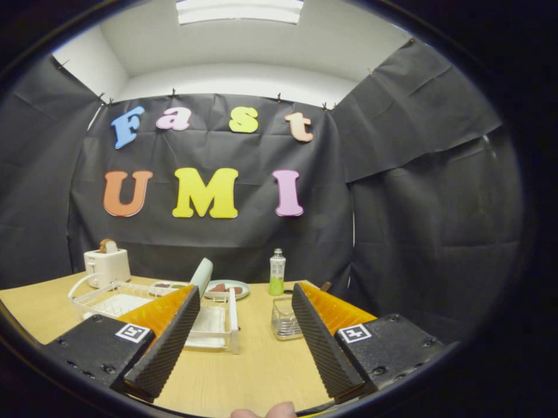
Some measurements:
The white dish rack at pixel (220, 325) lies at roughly 36 cm from the camera.
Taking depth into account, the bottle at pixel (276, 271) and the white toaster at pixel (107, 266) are 65 cm apart.
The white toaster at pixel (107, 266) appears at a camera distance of 42 cm.
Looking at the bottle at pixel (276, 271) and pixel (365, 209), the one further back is pixel (365, 209).
